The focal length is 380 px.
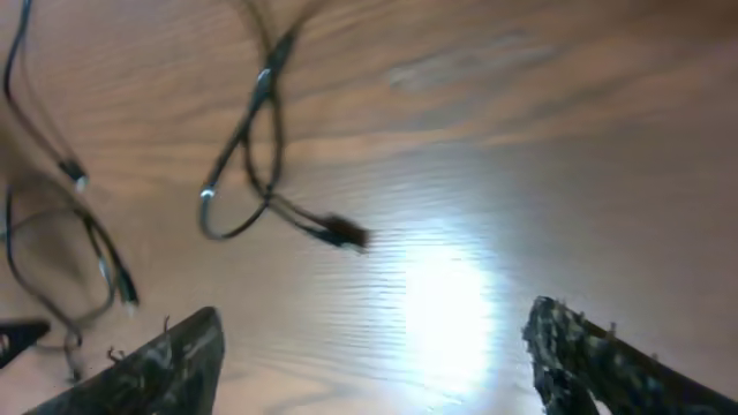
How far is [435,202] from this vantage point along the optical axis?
0.732ft

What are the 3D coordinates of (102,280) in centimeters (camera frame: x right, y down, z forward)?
(-27.6, 7.8, 38.8)

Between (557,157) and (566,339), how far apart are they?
13.6cm

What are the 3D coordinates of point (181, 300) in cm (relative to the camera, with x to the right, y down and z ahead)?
(-17.1, 8.8, 34.6)

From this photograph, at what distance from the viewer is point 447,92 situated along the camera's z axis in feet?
0.660

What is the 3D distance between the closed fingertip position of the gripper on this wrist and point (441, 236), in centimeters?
14.2

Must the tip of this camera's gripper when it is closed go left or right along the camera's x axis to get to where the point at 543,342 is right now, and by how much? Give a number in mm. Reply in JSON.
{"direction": "right", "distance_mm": 42}

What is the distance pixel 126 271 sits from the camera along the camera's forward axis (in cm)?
36.7

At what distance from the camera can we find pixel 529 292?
0.217 m

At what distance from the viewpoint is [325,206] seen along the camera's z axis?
253 mm

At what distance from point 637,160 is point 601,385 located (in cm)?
15.2

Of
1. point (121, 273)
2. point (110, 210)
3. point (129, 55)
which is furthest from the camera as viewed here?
point (121, 273)

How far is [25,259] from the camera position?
43.7 centimetres

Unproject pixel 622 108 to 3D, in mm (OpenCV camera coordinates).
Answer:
(120, -45, 173)

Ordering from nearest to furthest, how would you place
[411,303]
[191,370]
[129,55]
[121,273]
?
[191,370]
[411,303]
[129,55]
[121,273]

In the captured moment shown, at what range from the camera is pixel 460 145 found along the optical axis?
0.207 metres

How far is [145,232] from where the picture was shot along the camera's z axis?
336 millimetres

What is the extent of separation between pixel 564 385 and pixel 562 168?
139mm

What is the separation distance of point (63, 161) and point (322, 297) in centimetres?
28.4

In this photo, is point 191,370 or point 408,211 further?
point 408,211

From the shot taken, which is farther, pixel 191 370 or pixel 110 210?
pixel 110 210

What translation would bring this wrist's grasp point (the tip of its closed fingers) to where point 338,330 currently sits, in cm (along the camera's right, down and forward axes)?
(-2.0, 5.9, 18.8)

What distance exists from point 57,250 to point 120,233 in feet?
0.391

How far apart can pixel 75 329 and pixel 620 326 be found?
55.1 centimetres

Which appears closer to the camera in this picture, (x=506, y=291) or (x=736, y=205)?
(x=736, y=205)

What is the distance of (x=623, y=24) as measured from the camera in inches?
6.46

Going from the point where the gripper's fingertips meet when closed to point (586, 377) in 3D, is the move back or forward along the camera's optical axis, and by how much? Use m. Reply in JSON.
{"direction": "back", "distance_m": 0.025}
